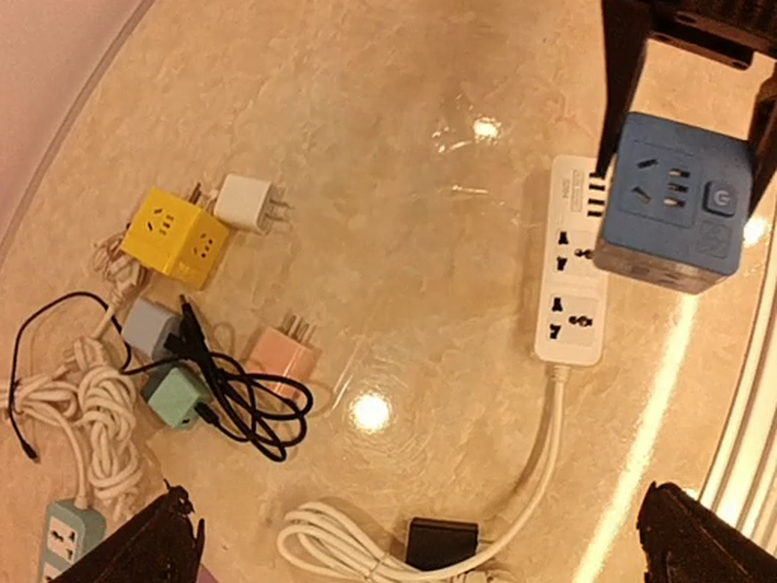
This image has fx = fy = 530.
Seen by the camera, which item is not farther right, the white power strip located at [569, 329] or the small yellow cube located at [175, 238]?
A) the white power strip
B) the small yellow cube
B
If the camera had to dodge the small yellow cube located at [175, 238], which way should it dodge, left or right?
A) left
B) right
B
